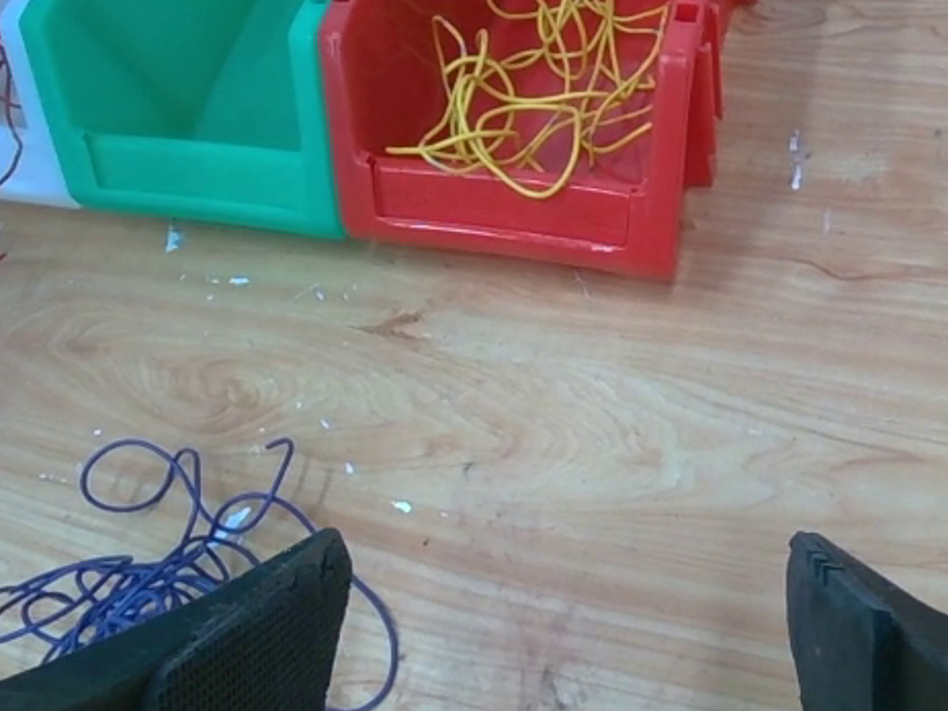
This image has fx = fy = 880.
Taking the green plastic bin near [168, 37] as the starting point, is the red plastic bin near [602, 226] up or down in the frame? down
Tell me if the green plastic bin near [168, 37] is on the right or left side of the gripper as shown in the photo. left
So in this shot, is the red plastic bin near [602, 226] right or left of the green plastic bin near [168, 37]? right
Would advancing the gripper 40 centimetres along its pointing direction carry the fingertips beyond the point level with the green plastic bin near [168, 37]? yep
